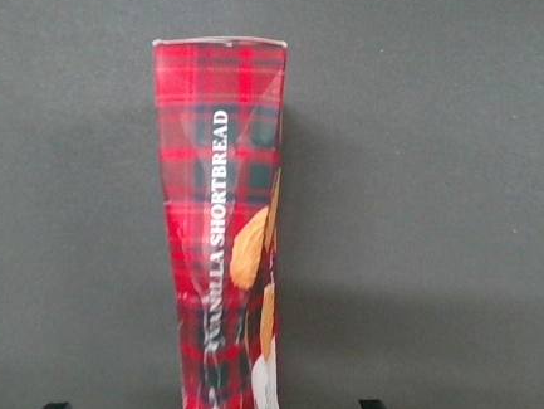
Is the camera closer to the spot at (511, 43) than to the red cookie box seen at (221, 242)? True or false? false
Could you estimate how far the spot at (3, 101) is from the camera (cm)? 24.3
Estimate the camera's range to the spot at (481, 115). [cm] 25.9
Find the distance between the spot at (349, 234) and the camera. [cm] 25.7
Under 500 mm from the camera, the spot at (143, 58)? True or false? true
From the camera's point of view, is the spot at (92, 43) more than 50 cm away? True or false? false
